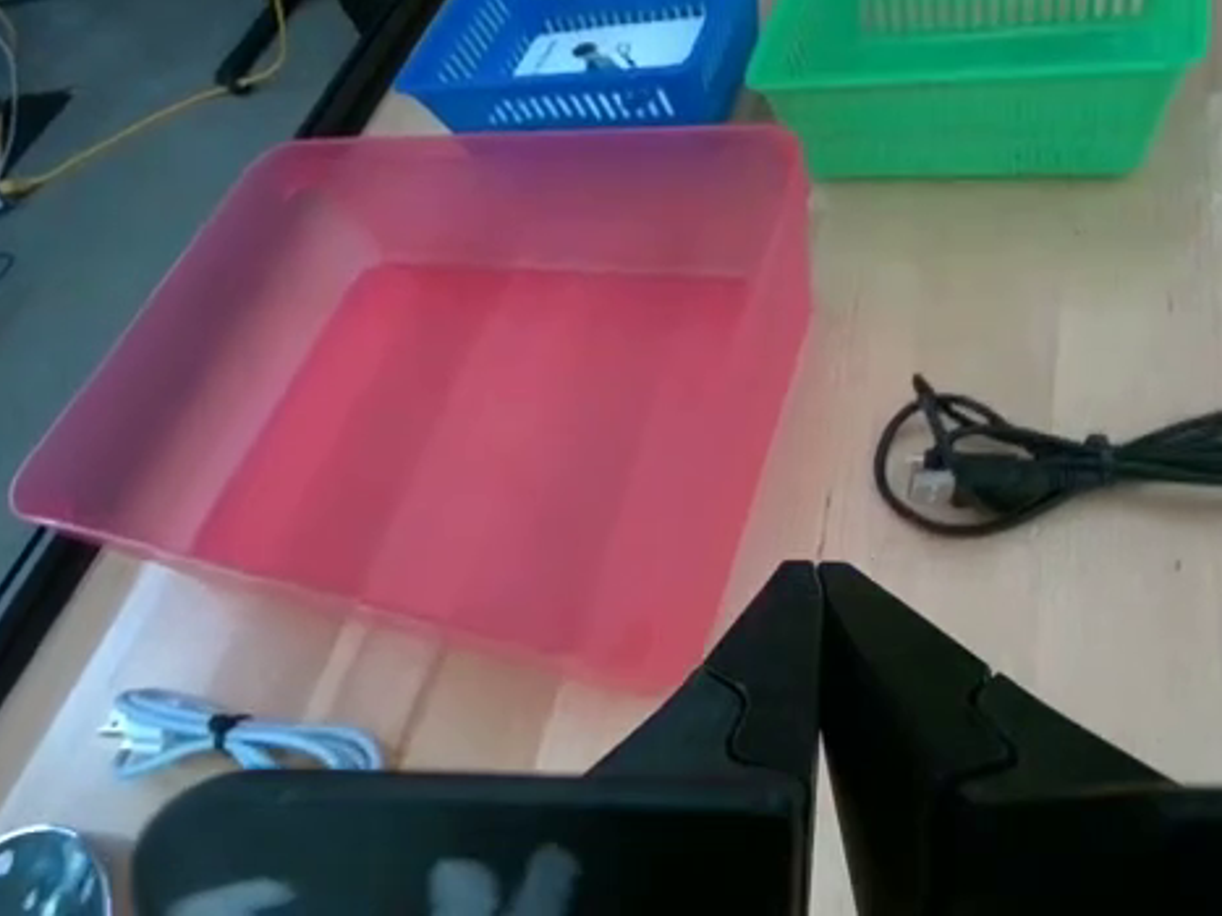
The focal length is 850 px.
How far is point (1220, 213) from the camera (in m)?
0.295
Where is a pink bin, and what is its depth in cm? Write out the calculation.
Location: (422, 414)
Edges: (354, 606), (484, 137)
Size in pixels = sqrt((484 - 354)**2 + (606 - 137)**2) = 487 px
Real size ~ 18.9 cm
Distance = focal length * real size / size in pixels = 850 * 18.9 / 487 = 33.0 cm
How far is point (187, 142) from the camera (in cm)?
244.4
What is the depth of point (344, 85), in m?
0.482
